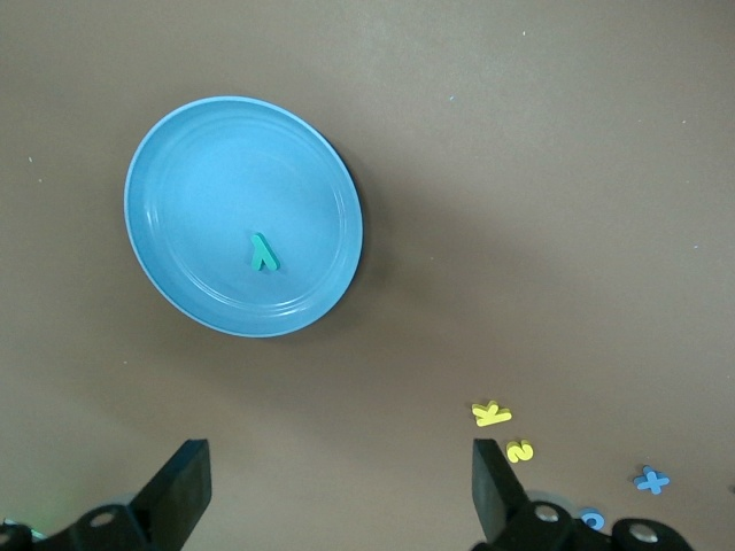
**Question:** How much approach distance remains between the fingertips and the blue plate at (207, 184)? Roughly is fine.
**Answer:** 21 centimetres.

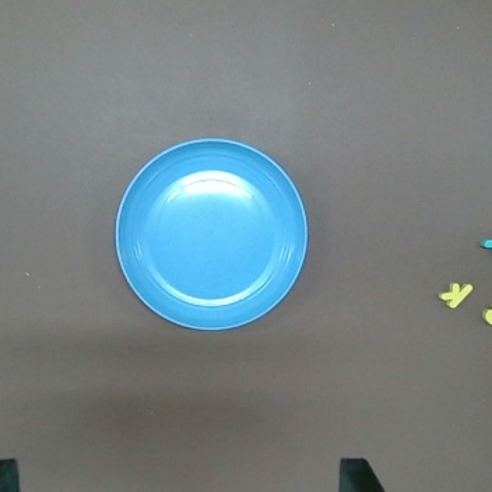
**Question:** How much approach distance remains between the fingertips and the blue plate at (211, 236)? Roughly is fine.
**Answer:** 42 centimetres.

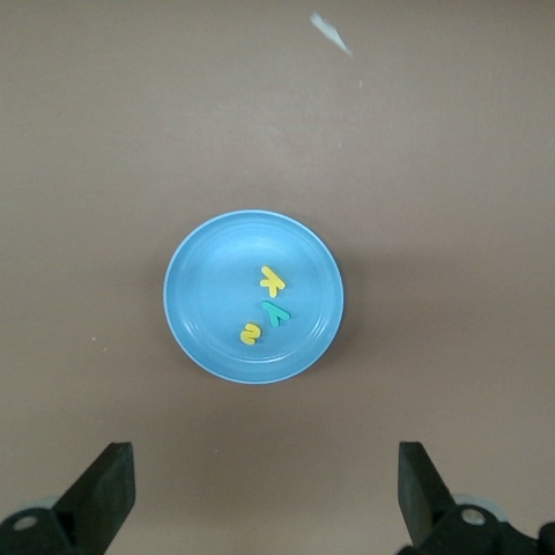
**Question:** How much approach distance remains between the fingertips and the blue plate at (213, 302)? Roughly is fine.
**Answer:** 35 centimetres.

